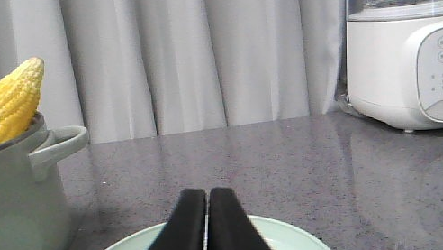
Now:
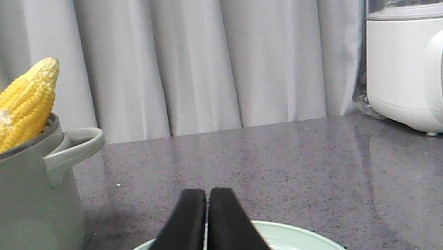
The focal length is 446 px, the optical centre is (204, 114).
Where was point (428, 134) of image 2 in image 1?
[404, 132]
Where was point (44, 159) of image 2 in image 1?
[29, 155]
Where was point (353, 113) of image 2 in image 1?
[334, 111]
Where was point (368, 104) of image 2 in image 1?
[349, 102]
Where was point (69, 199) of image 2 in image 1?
[54, 194]
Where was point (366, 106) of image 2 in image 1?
[347, 104]
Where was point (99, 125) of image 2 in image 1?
[85, 124]
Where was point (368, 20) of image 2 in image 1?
[348, 21]
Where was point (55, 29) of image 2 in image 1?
[41, 29]
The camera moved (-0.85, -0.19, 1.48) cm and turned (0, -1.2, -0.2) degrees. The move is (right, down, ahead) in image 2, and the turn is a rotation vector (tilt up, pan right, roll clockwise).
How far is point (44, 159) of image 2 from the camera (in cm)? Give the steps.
Match in image 1: (29, 155)
Lens distortion: small
Corrected for the turn = (29, 155) rotated by (0, 1.2, 0.2) degrees = (40, 154)
Disparity in y = 154 - 159 = -5 px, too small to triangulate
Depth by eye ≈ 32.9 cm
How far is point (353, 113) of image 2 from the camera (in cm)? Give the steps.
Match in image 1: (334, 111)
Lens distortion: small
Corrected for the turn = (334, 111) rotated by (0, 1.2, 0.2) degrees = (344, 111)
Disparity in x = 344 - 353 = -9 px, too small to triangulate
Depth by eye ≈ 78.7 cm
